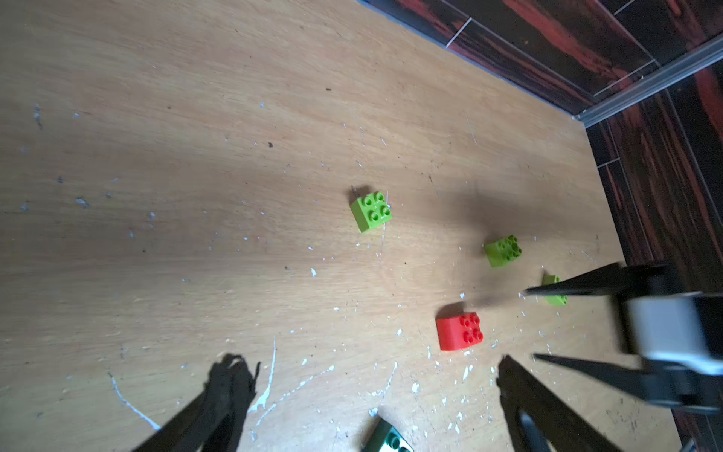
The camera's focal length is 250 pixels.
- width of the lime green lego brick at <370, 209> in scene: 0.037 m
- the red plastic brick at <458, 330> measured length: 0.049 m
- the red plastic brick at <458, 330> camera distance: 0.279 m
